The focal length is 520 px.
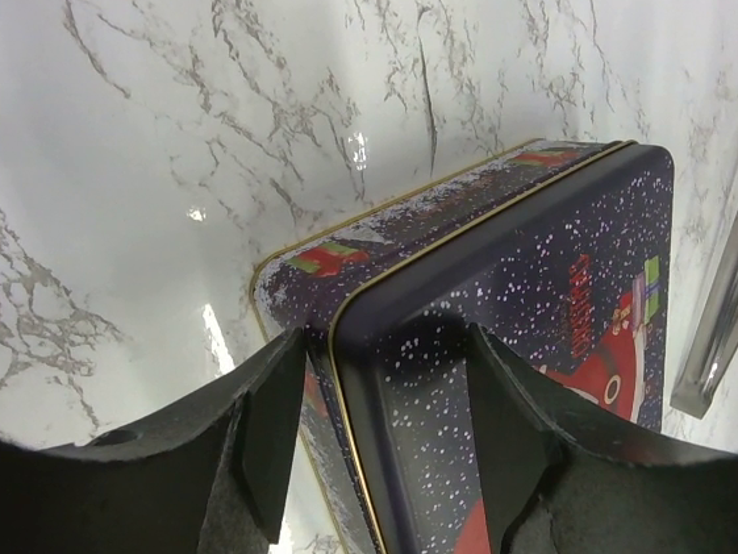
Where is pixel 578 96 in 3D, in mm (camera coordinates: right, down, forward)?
(108, -93, 261)

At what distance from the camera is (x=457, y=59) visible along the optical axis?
0.691ft

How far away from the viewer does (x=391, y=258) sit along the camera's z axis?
0.497 feet

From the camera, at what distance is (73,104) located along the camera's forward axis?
0.460ft

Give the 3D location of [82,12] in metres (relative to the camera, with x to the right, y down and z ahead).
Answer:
(-0.075, -0.070, 0.136)

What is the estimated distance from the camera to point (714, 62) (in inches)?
13.30

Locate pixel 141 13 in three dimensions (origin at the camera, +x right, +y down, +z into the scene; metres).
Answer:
(-0.063, -0.073, 0.144)

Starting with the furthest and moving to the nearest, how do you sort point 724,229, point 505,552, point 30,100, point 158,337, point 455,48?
1. point 724,229
2. point 455,48
3. point 158,337
4. point 30,100
5. point 505,552

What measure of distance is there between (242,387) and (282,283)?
68 mm

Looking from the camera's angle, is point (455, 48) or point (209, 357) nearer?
point (209, 357)

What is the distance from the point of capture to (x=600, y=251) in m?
0.186

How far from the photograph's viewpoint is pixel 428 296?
0.139 metres

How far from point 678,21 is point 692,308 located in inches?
8.76

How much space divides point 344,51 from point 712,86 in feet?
0.981

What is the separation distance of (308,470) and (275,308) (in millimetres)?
87

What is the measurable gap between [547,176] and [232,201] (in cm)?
11.2

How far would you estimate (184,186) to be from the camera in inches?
6.37

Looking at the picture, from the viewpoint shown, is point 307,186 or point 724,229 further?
point 724,229

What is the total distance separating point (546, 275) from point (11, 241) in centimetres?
15.7

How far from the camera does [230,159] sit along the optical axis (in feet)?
0.551

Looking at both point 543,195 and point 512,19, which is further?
point 512,19

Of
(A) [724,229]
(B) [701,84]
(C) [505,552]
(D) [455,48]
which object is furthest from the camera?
(A) [724,229]

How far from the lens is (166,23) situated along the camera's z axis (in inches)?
5.84
